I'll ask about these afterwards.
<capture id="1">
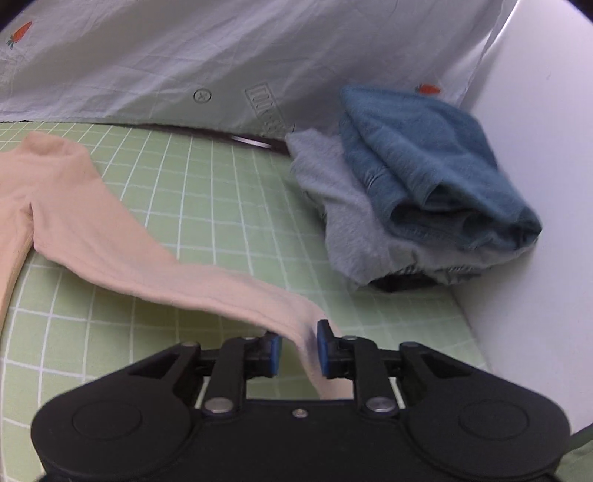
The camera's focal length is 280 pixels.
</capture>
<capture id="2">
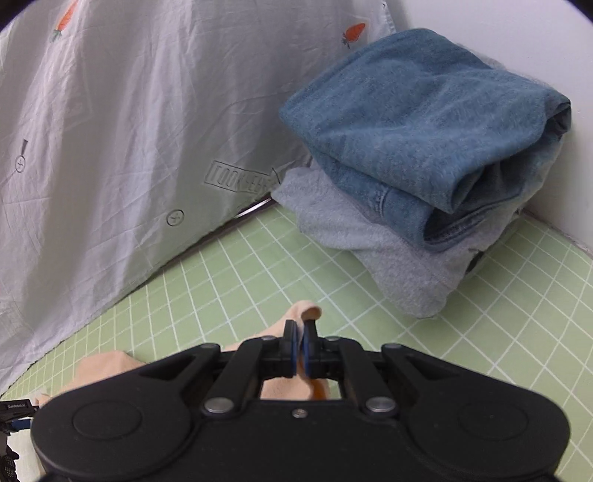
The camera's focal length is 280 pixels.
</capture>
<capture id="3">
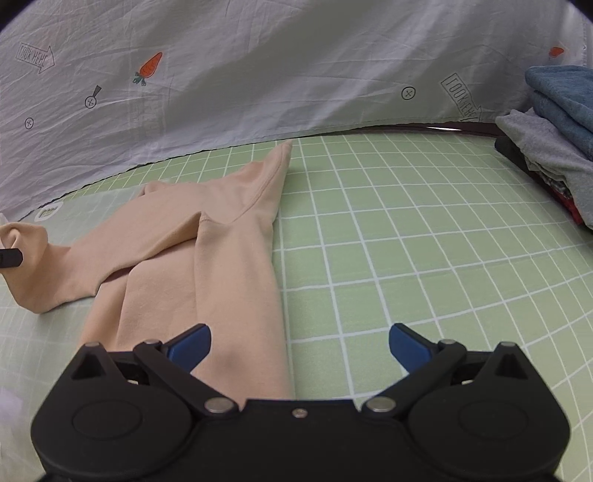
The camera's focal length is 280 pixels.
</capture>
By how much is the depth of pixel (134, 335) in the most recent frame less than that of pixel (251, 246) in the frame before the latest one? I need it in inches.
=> 8.4
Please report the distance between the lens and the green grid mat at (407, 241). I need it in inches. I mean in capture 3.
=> 10.2
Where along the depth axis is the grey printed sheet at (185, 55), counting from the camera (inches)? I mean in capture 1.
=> 12.6
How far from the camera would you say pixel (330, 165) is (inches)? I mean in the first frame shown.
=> 12.5
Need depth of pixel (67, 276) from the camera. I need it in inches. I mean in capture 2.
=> 13.8
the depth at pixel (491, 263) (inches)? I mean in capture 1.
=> 12.3
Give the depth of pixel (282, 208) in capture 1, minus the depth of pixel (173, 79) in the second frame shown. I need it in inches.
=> 5.1
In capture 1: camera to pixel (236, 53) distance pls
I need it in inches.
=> 13.0
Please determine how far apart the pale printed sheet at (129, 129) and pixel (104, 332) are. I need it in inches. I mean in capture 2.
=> 12.4
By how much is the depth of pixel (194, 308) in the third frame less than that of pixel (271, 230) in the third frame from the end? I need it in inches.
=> 6.2
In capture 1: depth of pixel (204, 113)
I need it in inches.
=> 15.6
